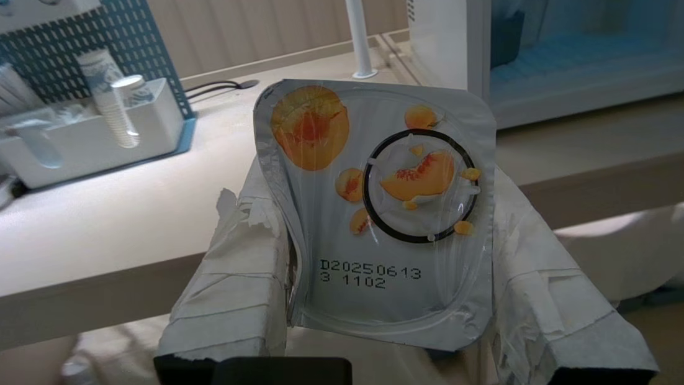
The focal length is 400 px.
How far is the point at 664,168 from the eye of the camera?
1.684 ft

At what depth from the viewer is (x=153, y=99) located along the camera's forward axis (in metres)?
0.721

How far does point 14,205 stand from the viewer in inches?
28.11

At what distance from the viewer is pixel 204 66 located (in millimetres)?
1051

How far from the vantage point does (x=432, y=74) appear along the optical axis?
0.716 meters

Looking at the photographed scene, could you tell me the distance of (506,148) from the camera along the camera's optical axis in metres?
0.564

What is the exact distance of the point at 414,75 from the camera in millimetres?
791

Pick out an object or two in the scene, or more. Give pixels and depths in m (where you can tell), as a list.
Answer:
- mini fridge (598,56): 0.630 m
- cup (379,211)

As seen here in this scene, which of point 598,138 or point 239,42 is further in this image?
point 239,42

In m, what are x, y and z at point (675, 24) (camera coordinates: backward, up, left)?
(-0.592, 0.247, -0.490)

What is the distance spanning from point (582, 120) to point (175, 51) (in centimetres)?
90.8

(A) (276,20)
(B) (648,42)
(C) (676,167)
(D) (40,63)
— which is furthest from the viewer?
(A) (276,20)

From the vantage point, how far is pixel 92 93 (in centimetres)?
74.0

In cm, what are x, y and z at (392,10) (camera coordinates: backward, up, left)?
(-103.1, 46.1, -12.9)

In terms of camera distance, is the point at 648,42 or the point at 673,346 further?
the point at 673,346

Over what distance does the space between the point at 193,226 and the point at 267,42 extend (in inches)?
25.75

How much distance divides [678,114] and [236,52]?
92.2 centimetres

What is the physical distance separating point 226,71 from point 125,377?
732 millimetres
